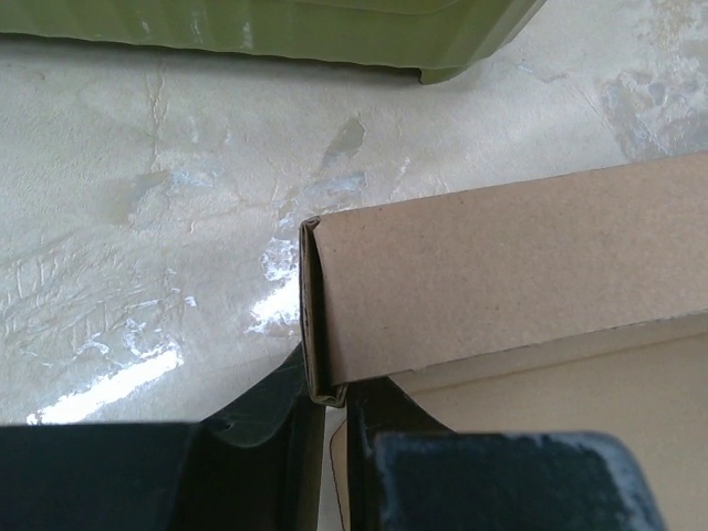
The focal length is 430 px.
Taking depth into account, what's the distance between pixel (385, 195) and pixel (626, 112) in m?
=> 0.161 m.
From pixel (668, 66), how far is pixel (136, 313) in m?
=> 0.333 m.
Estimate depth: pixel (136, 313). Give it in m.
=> 0.184 m.
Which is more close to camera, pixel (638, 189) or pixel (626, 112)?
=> Pixel (638, 189).
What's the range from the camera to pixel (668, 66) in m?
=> 0.266 m.
